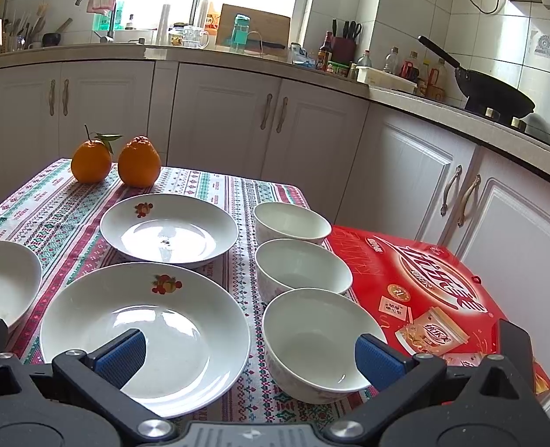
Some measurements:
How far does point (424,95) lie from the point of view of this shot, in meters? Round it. about 1.42 meters
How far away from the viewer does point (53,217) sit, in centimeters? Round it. about 41 centimeters
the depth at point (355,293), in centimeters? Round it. about 44 centimeters
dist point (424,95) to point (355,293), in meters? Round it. about 1.39 meters
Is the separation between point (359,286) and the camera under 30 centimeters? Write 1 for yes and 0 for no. 0
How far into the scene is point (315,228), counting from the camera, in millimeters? about 476 millimeters
